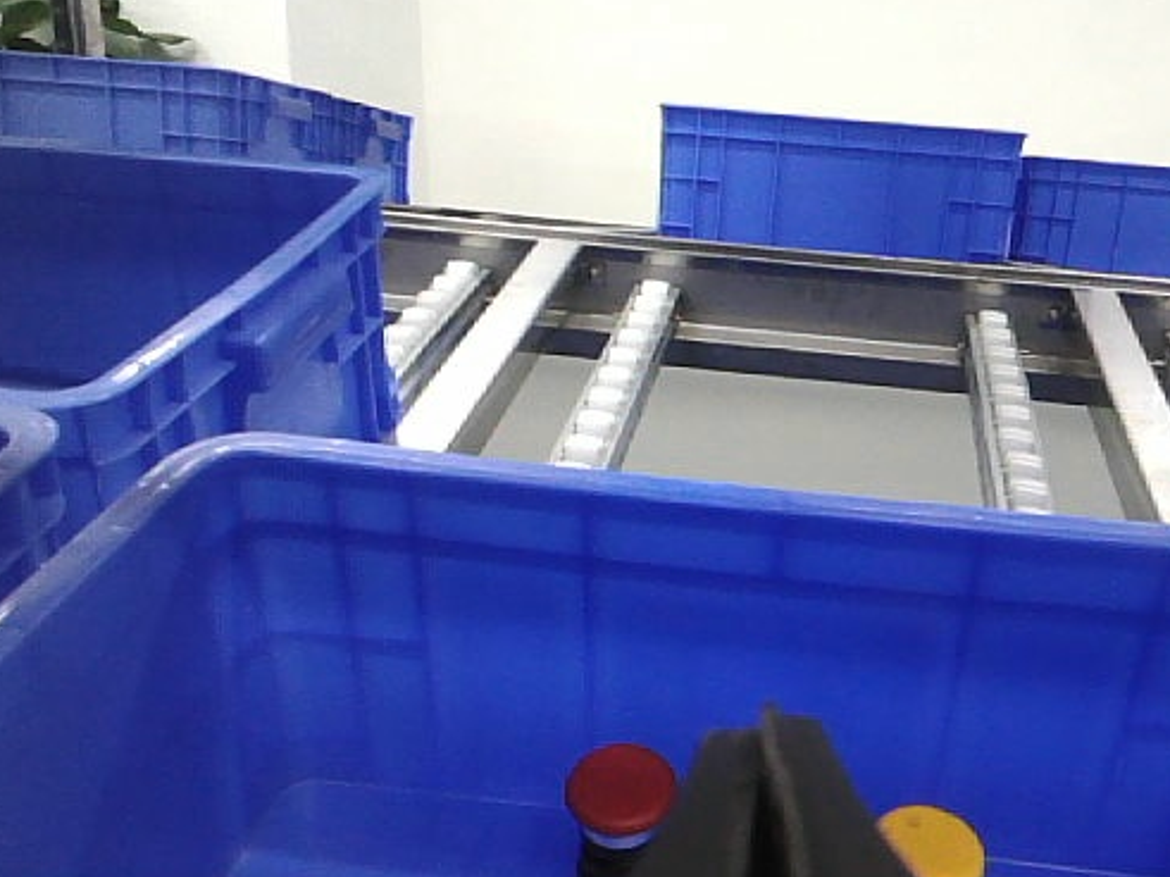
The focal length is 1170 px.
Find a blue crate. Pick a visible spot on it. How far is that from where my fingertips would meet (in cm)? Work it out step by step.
Where the fingertips would meet: at (768, 814), depth ≈ 11.7 cm
Blue crate: at (763, 179), depth ≈ 143.2 cm
Forward = object depth - fingertip depth = 143.2 - 11.7 = 131.5 cm
Right of the fingertips ≈ 2.8 cm
Down from the fingertips ≈ -41.3 cm
Total distance = √(forward² + right² + down²) = √(131.5² + 2.8² + (-41.3)²) = 137.9 cm
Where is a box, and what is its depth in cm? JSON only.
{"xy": [260, 334], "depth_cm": 54.9}
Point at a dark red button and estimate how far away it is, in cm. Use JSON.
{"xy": [620, 787], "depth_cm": 40.4}
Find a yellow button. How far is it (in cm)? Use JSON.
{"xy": [940, 847], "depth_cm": 38.8}
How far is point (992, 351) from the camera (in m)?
0.997
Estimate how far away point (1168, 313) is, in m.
1.053
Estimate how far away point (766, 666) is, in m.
0.443
